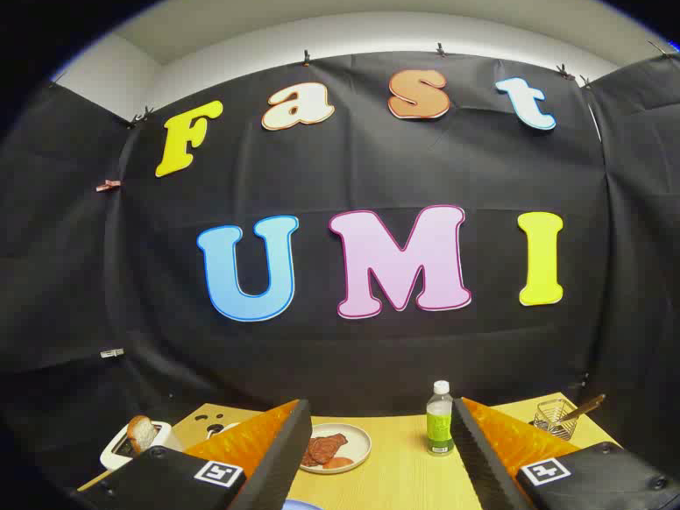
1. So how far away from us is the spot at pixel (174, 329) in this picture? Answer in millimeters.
Depth: 842 mm.
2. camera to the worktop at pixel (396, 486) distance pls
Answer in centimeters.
Roughly 35.6 cm from the viewpoint.
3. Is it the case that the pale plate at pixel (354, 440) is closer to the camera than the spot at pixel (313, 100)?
yes
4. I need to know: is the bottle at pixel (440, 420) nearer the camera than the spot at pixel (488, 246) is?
yes
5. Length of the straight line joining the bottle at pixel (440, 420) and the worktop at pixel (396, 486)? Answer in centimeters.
Looks like 18.3 cm.
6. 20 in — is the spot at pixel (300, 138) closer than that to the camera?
no
